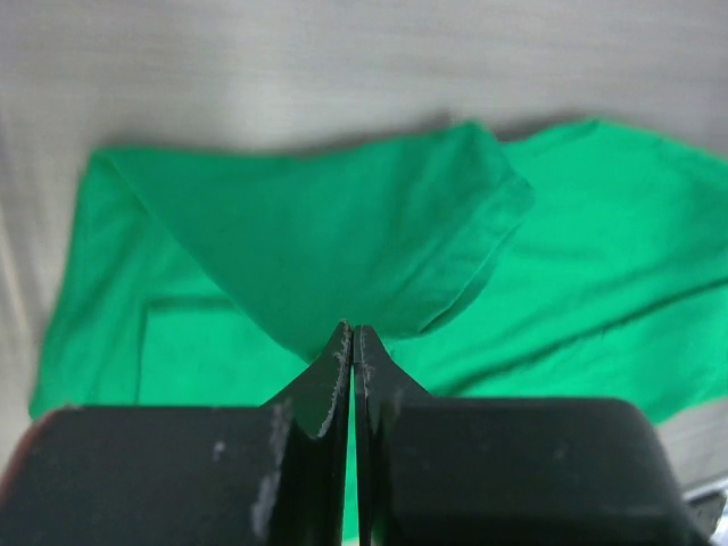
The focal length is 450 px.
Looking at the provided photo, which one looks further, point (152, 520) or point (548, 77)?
point (548, 77)

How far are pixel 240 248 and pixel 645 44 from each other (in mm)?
305

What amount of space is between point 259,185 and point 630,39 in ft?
0.880

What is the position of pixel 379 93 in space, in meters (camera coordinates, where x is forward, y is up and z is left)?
(0.250, 0.102, -0.008)

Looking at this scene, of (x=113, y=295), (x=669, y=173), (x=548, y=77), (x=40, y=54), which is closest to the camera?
(x=40, y=54)

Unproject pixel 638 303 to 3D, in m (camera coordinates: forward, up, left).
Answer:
(0.385, -0.024, -0.238)

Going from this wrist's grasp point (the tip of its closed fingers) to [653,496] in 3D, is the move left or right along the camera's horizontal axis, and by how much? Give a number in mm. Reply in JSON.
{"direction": "right", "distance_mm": 23}

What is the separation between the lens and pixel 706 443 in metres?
0.512

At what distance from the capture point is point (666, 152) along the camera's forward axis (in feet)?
1.117

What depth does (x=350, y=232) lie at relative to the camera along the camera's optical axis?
0.864 ft

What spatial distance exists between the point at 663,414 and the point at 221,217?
46.0 cm

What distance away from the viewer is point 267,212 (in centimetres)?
24.4

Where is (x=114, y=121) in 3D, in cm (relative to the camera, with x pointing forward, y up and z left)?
(21.0, 7.3, 11.9)

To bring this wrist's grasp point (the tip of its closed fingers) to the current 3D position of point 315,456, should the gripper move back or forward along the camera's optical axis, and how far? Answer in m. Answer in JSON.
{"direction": "back", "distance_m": 0.102}

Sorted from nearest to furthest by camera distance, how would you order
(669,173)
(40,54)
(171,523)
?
(171,523)
(40,54)
(669,173)

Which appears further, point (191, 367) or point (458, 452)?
point (191, 367)

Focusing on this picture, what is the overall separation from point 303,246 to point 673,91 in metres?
0.299

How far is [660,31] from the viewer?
1.002ft

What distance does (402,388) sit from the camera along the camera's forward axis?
0.089 meters

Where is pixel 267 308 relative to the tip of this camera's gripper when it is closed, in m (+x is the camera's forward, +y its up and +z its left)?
(0.106, -0.001, 0.052)

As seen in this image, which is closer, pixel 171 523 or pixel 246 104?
pixel 171 523

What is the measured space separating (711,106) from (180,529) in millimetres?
450

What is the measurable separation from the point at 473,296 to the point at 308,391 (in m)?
0.229

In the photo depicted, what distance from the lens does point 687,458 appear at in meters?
0.507

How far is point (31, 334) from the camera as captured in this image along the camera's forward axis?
22.5cm

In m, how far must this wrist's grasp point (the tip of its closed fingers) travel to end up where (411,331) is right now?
0.137

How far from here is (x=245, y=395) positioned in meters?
0.277
